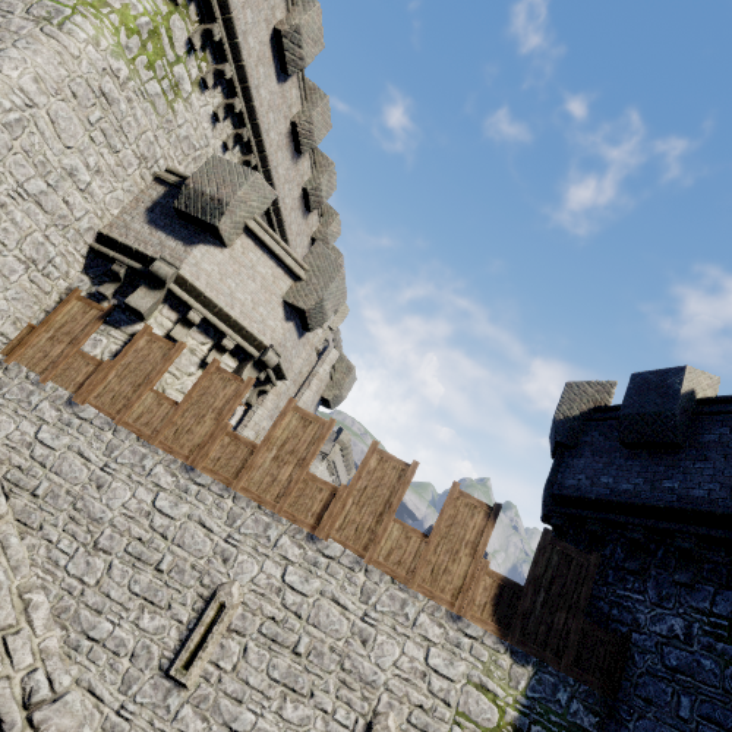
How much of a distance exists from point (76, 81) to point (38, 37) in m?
0.84

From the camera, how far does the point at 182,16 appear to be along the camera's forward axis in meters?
11.2

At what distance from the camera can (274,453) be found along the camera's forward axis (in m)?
10.1

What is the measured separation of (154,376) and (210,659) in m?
5.72

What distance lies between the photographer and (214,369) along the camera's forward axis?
10870 mm

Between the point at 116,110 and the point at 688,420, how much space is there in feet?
46.7

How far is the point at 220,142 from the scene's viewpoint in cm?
1423

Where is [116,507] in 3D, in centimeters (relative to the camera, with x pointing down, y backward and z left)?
(277, -972, 486)

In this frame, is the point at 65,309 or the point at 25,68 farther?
the point at 65,309

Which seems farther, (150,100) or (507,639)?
(150,100)

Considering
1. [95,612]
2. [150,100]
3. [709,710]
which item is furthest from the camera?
[150,100]

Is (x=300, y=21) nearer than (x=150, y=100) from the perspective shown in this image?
No

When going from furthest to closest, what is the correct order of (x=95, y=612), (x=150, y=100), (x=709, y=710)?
(x=150, y=100), (x=95, y=612), (x=709, y=710)

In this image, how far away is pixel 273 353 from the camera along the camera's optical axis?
42.8 feet

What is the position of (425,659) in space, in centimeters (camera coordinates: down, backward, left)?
(525, -848, -110)

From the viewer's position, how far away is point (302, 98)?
1607 centimetres

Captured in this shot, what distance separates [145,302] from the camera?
37.1 ft

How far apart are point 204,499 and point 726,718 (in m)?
9.45

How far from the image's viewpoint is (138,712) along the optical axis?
8.33 m

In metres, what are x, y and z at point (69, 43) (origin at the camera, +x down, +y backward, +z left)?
(-6.36, -9.55, 5.78)

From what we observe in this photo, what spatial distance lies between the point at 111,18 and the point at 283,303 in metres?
7.04

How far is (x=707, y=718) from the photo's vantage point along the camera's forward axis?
6.87 m

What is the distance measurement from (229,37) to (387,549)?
13.1 metres
